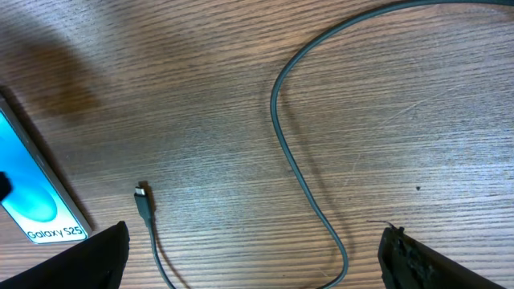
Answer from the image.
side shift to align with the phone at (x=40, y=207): left: 18.8 centimeters
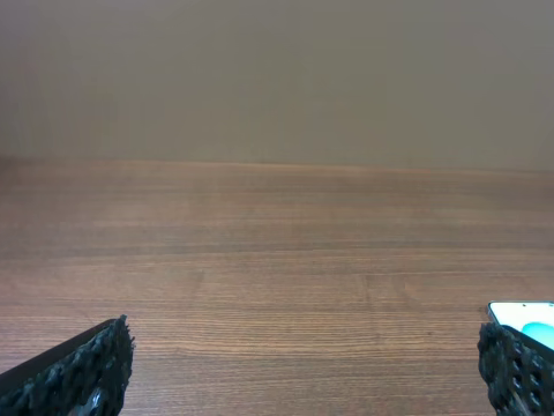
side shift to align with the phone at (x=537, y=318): right: 20.1 centimeters
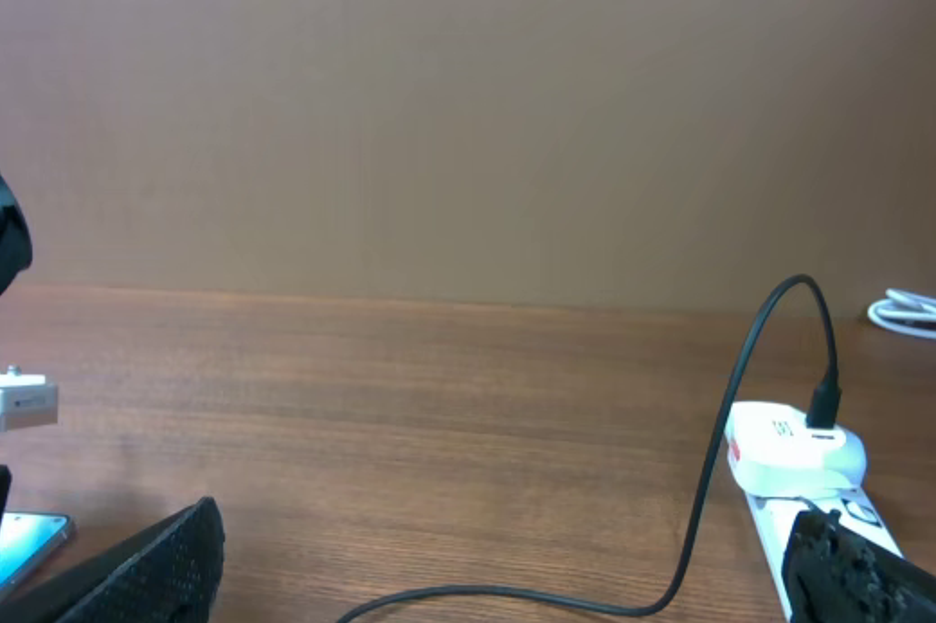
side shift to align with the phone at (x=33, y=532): left: 27.2 centimeters
